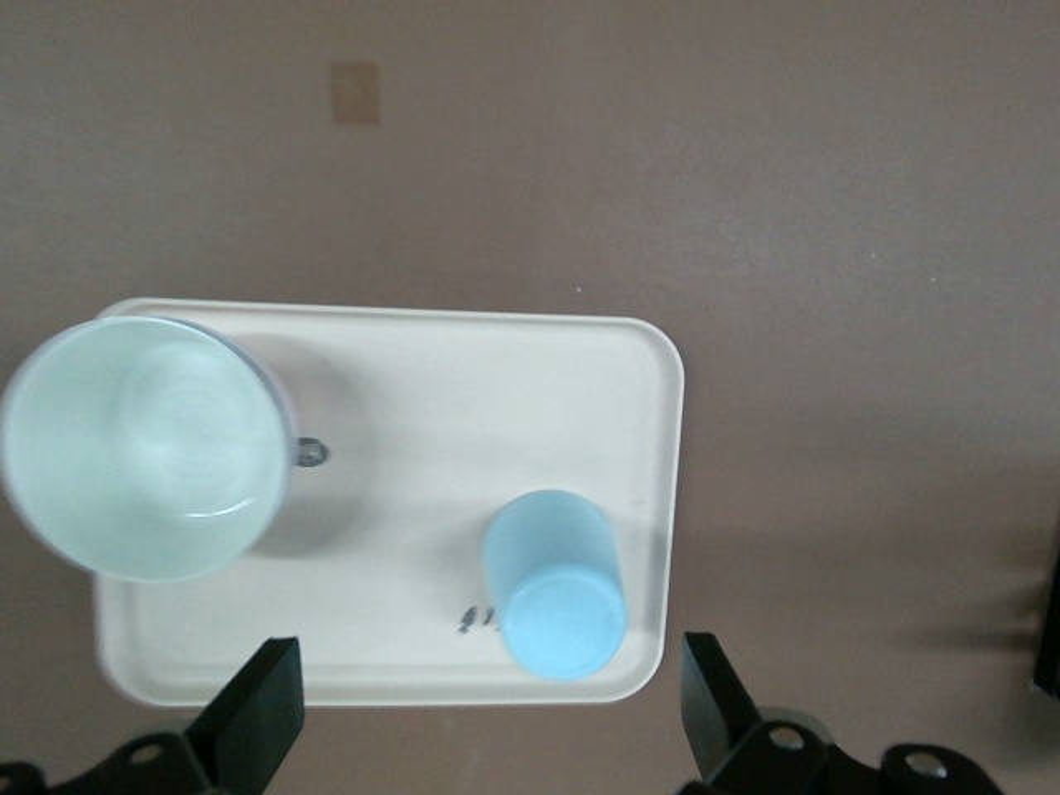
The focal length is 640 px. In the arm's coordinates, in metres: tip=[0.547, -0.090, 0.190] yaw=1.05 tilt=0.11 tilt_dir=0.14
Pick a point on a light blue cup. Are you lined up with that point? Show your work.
Light blue cup: at (550, 555)
Spot straight below the gripper: (493, 461)
Gap right in the image ≈ 0.025 m
Gap up in the image ≈ -0.028 m
Image right, in the arm's axes = (cos(yaw), sin(yaw)) = (cos(1.05), sin(1.05)) = (0.498, 0.867)
Image up, in the arm's axes = (-sin(yaw), cos(yaw)) = (-0.867, 0.498)
Move = gap right × image right + gap up × image up = 0.025 × (0.498, 0.867) + (-0.028) × (-0.867, 0.498) = (0.037, 0.008) m
Target = tip + move = (0.547, -0.090) + (0.037, 0.008) = (0.584, -0.082) m
Length of the move = √(0.037² + 0.008²) = 0.038 m
Lined up (within 0.02 m)? 0.038 ≥ 0.02, so no
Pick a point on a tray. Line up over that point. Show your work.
Tray: at (448, 414)
Spot straight below the gripper: (493, 461)
Gap right in the image ≈ -0.023 m
Gap up in the image ≈ 0.026 m
Image right, in the arm's axes = (cos(yaw), sin(yaw)) = (cos(1.05), sin(1.05)) = (0.498, 0.867)
Image up, in the arm's axes = (-sin(yaw), cos(yaw)) = (-0.867, 0.498)
Move = gap right × image right + gap up × image up = -0.023 × (0.498, 0.867) + 0.026 × (-0.867, 0.498) = (-0.034, -0.007) m
Target = tip + move = (0.547, -0.090) + (-0.034, -0.007) = (0.513, -0.097) m
Length of the move = √((-0.034)² + (-0.007)²) = 0.035 m
Already lined up (within 0.02 m)? 0.035 ≥ 0.02, so no
